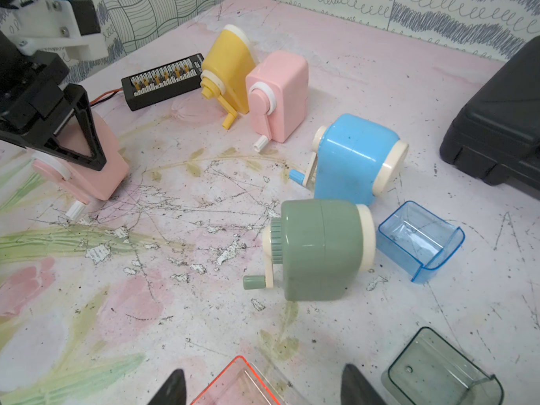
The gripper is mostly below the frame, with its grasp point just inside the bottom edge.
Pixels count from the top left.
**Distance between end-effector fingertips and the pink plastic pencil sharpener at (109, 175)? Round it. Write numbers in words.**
thirty centimetres

